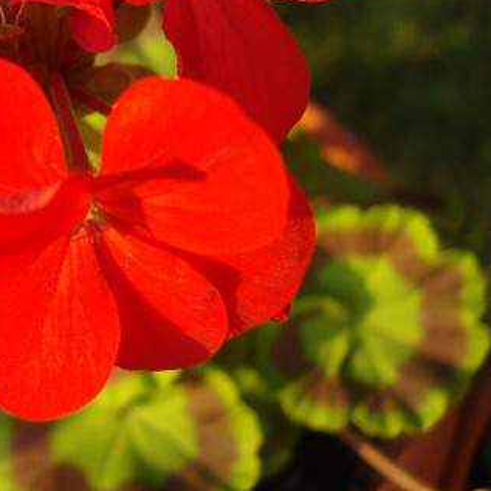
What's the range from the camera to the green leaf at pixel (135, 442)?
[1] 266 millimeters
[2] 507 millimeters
1

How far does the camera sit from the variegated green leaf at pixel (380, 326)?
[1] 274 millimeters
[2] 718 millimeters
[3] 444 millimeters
1

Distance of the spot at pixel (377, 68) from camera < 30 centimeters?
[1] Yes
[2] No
2

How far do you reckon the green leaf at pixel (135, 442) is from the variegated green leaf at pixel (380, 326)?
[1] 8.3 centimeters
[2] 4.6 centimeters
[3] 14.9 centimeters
2

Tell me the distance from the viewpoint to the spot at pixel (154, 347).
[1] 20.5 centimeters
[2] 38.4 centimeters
1

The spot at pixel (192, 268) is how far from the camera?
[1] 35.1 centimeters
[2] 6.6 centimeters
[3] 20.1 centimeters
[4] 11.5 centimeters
3

